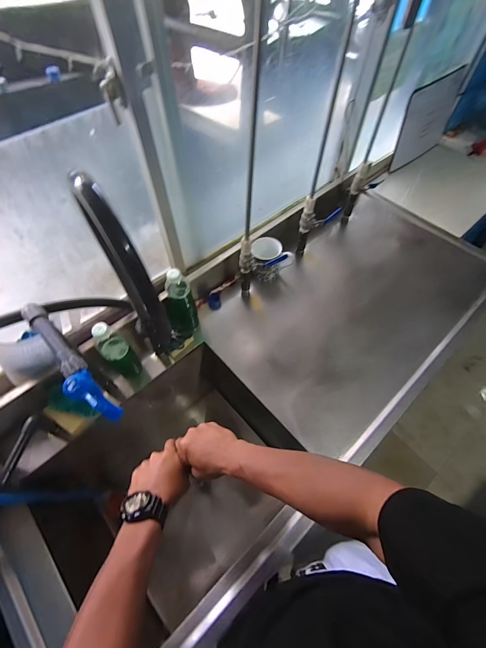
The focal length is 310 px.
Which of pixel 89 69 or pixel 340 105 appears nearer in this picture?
pixel 89 69

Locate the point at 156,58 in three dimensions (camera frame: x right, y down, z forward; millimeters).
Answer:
(-155, -476, 549)

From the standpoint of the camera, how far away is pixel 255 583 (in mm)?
582

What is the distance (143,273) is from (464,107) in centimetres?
177.3

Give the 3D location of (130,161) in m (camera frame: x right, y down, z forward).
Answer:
(-0.238, -0.343, 0.646)

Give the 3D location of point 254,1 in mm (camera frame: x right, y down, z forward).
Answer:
(50, -1398, 1328)

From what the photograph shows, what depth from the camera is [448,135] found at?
4.610 feet

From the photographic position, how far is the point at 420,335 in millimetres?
814

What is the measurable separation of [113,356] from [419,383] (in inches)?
29.57

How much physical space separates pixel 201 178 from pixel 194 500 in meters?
0.919

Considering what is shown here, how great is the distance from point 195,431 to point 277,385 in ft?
0.962

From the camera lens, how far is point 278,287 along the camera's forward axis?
3.232ft

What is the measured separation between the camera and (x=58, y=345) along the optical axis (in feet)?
1.435

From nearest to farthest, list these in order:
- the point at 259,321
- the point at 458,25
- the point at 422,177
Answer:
the point at 259,321 → the point at 458,25 → the point at 422,177

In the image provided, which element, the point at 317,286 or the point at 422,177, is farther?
the point at 422,177

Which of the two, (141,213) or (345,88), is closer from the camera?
(141,213)

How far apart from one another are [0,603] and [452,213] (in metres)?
2.006

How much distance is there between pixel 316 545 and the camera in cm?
64.6

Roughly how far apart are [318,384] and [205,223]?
53.9 cm

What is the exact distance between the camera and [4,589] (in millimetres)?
559

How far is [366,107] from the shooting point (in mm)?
942

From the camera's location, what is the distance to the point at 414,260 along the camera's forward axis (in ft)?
3.074

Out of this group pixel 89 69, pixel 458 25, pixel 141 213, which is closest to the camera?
pixel 89 69
